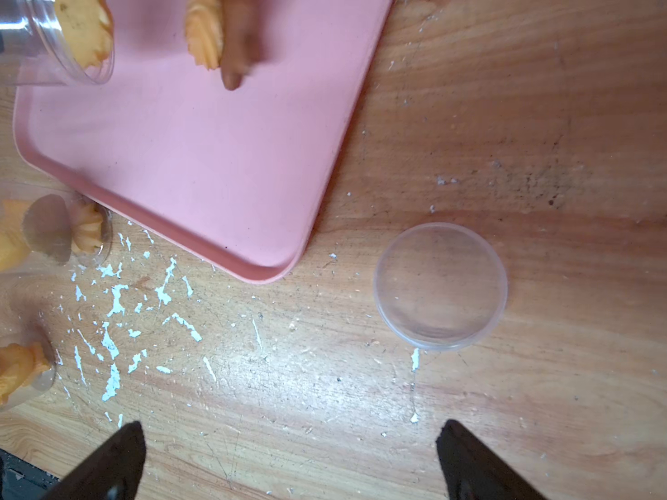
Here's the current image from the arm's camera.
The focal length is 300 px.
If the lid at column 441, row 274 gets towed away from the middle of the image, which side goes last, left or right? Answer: Left.
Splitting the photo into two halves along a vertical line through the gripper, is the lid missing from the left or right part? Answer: Left.
